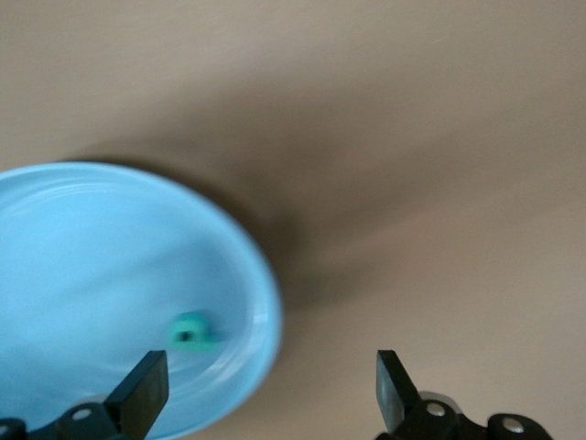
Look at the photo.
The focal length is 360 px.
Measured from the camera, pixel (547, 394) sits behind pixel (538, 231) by 0.069 m.
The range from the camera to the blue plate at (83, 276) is 0.209 m.
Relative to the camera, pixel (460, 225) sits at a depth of 0.236 m.
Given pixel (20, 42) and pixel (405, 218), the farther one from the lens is pixel (405, 218).
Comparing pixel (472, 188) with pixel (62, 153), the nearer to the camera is pixel (62, 153).
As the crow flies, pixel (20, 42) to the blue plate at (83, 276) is 0.124 m.
